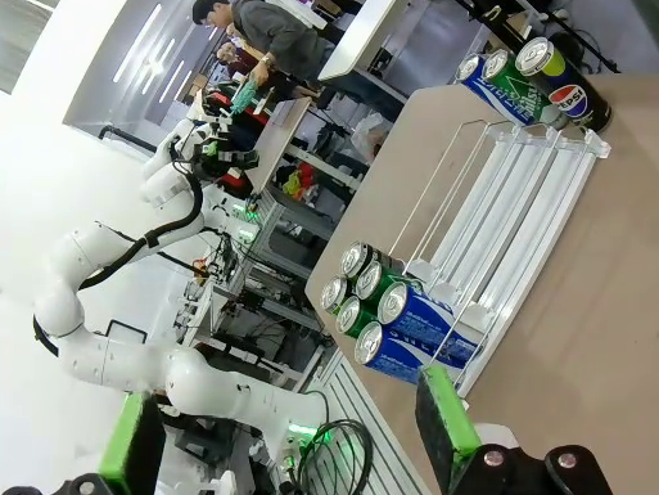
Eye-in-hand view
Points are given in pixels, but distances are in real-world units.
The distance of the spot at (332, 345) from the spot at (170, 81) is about 3.93 meters.
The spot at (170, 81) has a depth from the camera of 5.12 meters.
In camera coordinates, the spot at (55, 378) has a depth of 3.09 meters.
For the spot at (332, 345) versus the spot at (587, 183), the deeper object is the spot at (332, 345).
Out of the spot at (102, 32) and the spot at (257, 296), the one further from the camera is the spot at (102, 32).
